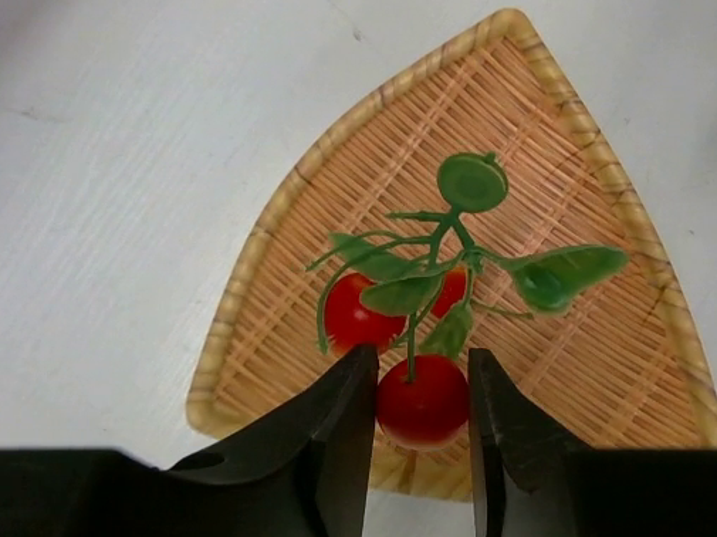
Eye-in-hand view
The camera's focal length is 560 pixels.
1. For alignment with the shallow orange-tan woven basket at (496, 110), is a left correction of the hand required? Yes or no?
no
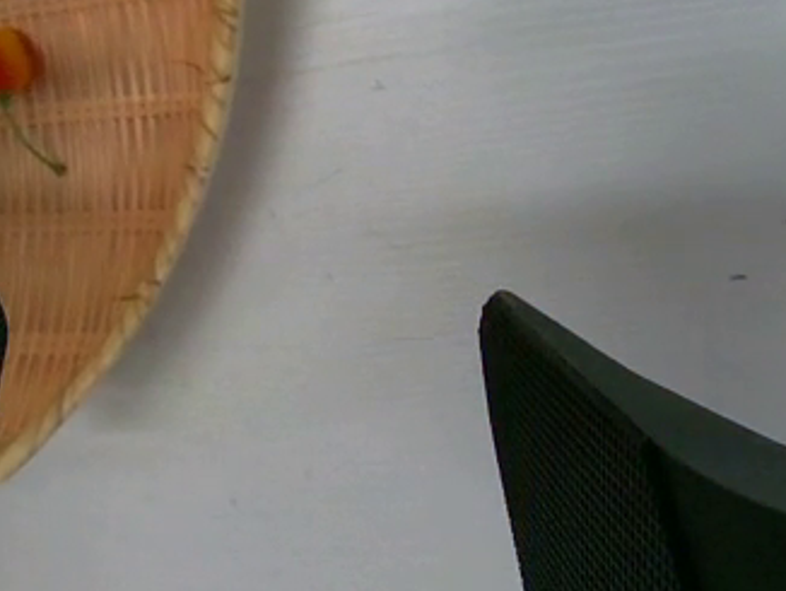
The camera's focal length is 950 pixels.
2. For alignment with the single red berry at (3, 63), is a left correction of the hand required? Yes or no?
yes
